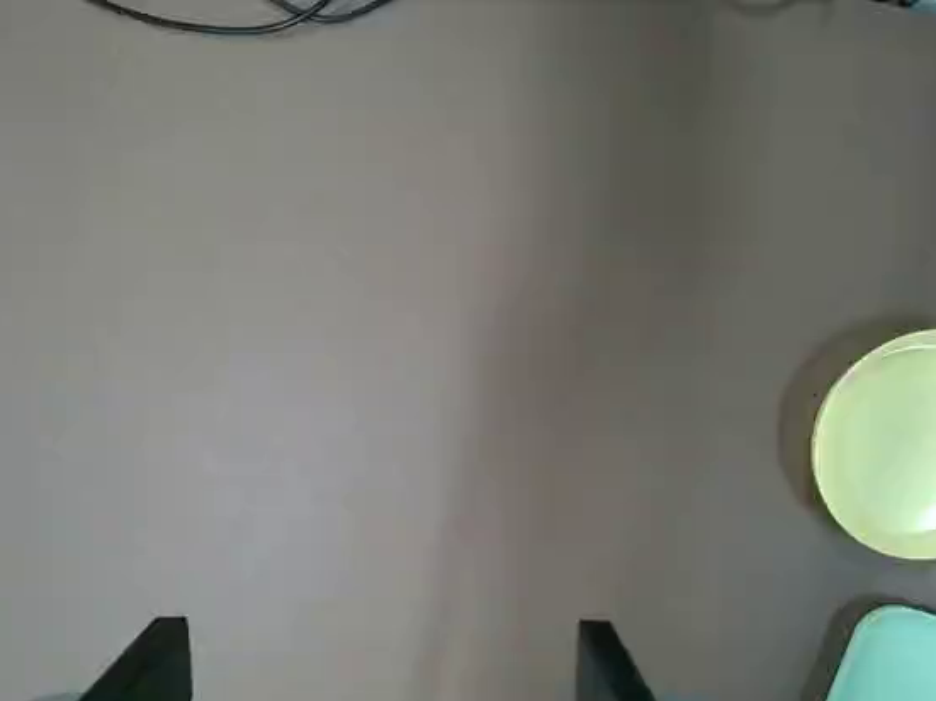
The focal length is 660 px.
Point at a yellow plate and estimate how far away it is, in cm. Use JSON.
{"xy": [889, 423], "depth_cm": 53.0}
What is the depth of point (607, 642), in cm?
12.6
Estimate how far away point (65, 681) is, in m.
0.57
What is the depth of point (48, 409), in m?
0.54
